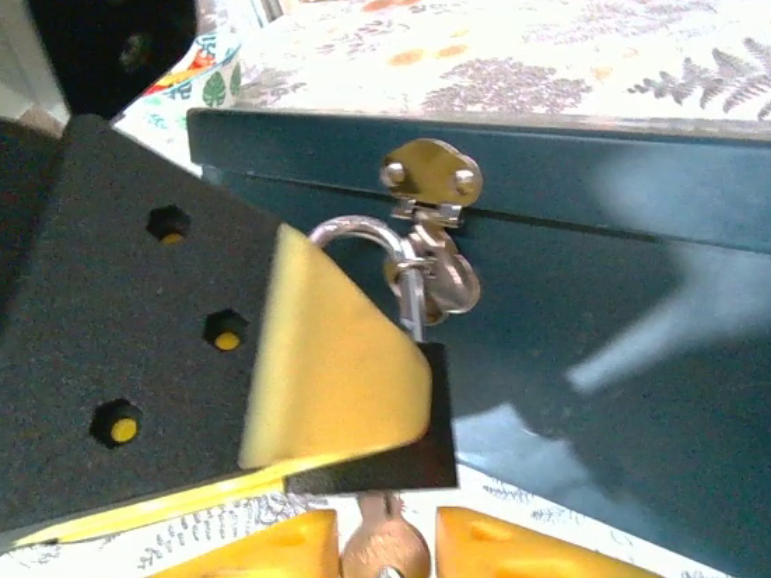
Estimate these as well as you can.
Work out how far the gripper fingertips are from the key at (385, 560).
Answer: 0.005 metres.
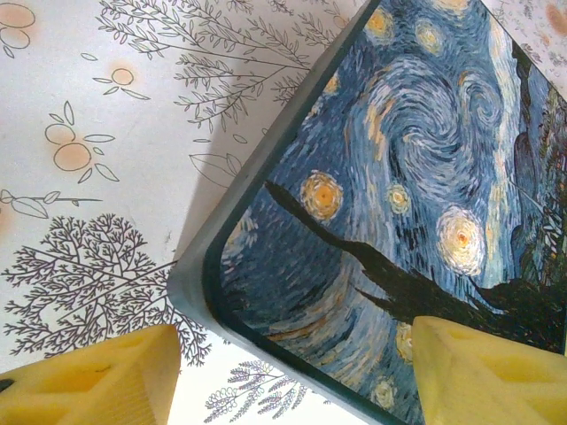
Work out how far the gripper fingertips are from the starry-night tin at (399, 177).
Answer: 0.057 metres.
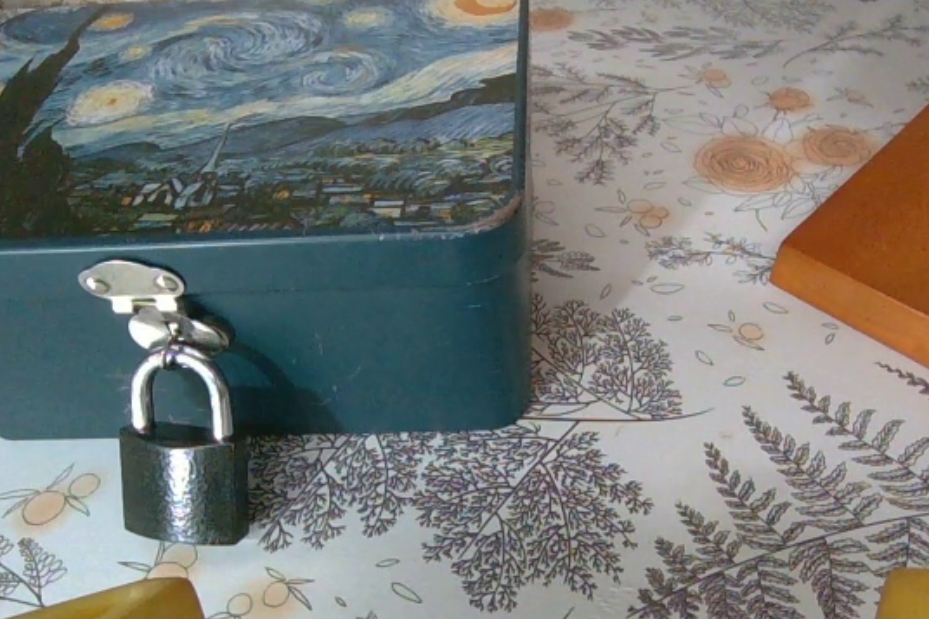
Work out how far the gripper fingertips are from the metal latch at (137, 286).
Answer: 0.115 metres.
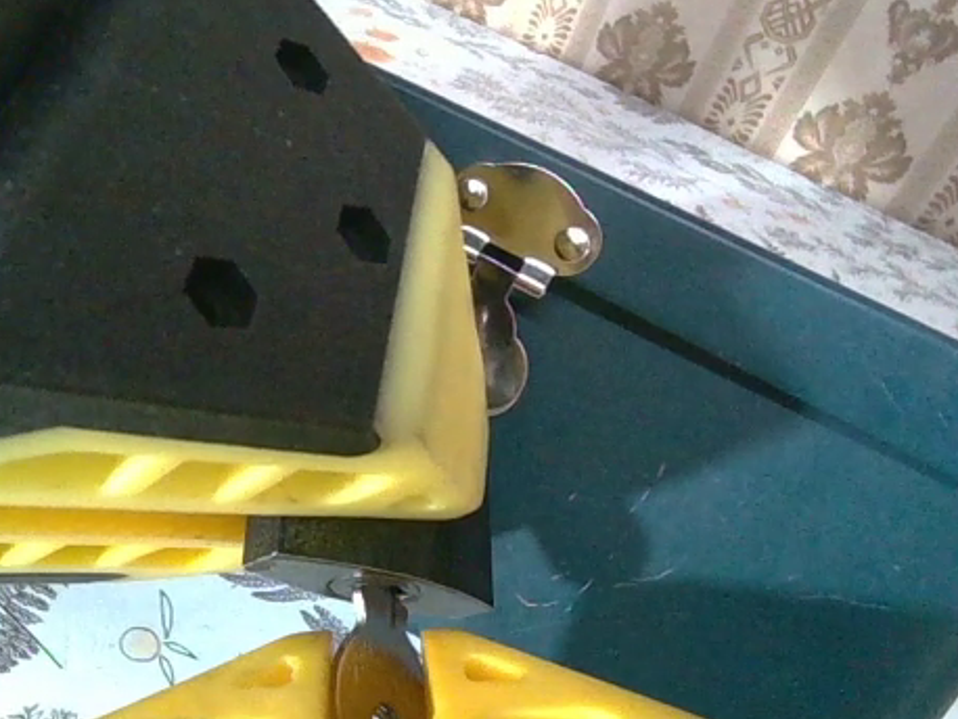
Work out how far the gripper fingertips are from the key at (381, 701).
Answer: 0.012 metres.
